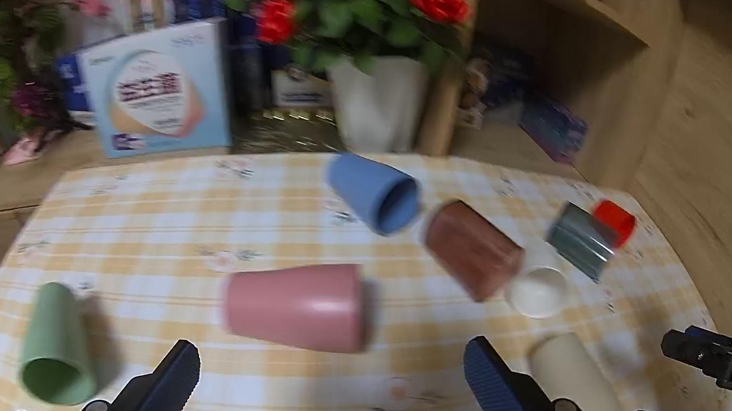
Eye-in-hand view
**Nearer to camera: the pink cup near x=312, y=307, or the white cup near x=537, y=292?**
pink cup

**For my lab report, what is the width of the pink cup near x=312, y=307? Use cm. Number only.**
5.9

